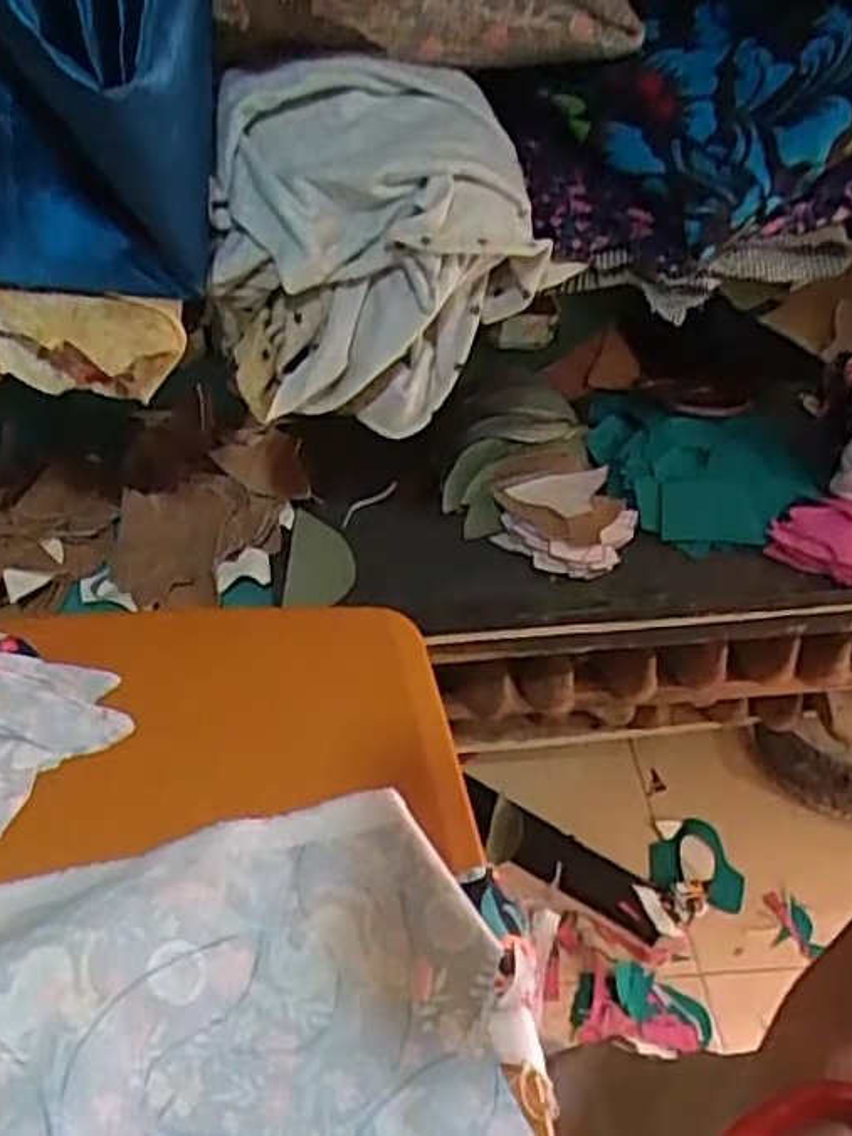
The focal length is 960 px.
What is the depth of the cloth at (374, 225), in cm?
57.0
